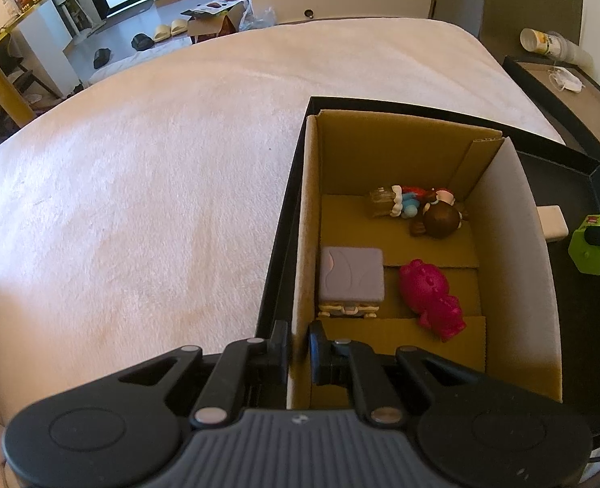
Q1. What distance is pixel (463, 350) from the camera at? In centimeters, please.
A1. 19.6 centimeters.

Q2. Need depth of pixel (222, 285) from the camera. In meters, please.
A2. 0.248 meters.

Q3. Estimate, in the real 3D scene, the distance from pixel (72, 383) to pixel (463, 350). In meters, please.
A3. 0.357 meters.

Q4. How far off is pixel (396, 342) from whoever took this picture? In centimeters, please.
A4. 20.3 centimeters.

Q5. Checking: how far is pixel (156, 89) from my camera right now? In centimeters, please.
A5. 39.9 centimeters.

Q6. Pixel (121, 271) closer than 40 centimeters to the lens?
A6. Yep.

